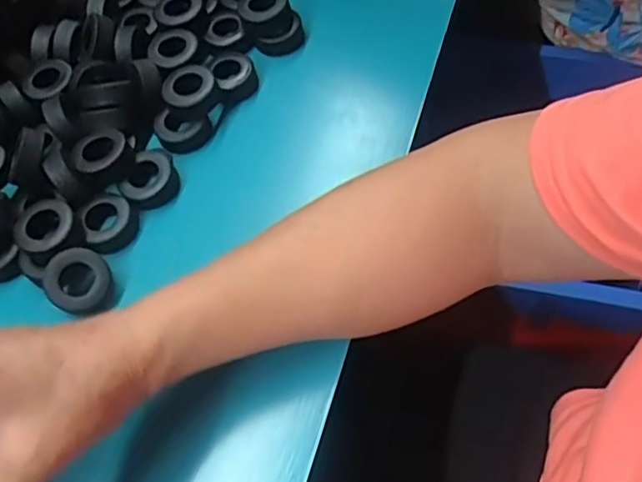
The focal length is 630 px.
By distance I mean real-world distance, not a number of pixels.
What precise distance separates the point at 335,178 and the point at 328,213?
0.121 m

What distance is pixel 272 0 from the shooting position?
1.583 ft

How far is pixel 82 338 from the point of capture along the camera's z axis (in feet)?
0.904

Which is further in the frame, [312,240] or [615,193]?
[312,240]

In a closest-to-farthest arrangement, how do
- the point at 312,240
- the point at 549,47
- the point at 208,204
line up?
the point at 312,240 < the point at 208,204 < the point at 549,47

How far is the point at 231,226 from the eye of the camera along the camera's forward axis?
0.434 metres

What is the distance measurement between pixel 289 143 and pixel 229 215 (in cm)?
6.6

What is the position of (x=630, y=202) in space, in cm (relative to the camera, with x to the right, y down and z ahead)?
(12.9, -1.6, 26.3)

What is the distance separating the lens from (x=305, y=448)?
1.069 feet

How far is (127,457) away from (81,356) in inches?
3.68

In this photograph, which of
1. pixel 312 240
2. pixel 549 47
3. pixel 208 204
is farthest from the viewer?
pixel 549 47

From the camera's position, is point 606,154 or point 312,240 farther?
point 312,240

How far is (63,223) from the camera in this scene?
1.282 ft

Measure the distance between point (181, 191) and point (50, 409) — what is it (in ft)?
0.654

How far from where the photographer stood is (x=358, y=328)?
0.328m

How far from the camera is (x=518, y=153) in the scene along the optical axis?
1.036ft

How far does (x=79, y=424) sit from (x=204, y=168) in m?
0.213

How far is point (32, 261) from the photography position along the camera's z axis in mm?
393

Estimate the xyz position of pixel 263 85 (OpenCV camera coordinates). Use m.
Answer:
(-0.042, -0.116, 0.469)

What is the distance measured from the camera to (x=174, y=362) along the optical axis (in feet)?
0.953

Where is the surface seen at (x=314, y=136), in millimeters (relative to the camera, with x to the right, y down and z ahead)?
(-4, -73, 440)

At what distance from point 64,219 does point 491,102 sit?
55.0 centimetres

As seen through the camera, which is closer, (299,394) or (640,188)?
(640,188)
